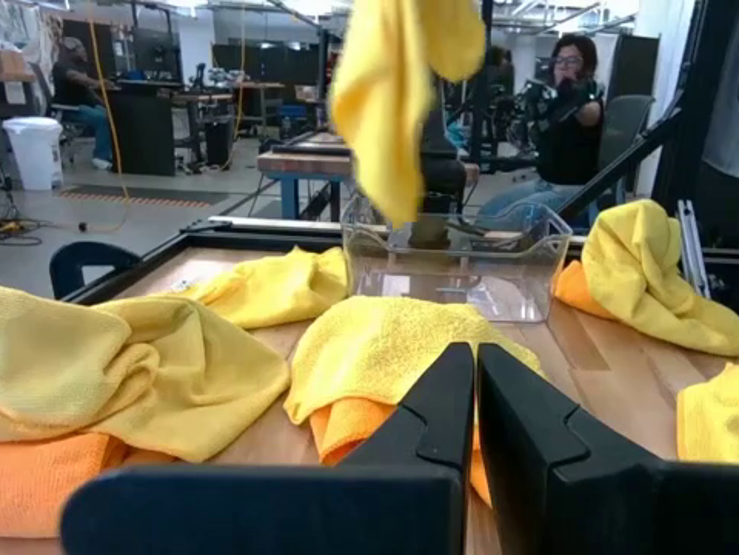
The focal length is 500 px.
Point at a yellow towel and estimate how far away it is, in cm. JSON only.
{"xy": [133, 369], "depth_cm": 32.7}
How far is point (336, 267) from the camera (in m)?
0.651
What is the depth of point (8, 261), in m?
2.812
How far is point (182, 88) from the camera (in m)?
4.073
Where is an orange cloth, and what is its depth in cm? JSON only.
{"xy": [6, 483], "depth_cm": 26.2}
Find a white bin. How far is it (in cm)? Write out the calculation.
Position in the image: (34, 131)
Endpoints: (32, 117), (34, 188)
Size in the image = √((34 - 32)² + (188 - 117)²) = 71 px
Physical size ≈ 52.3 cm
Depth = focal length · physical size / size in the image = 500 · 52.3 / 71 = 368.3 cm
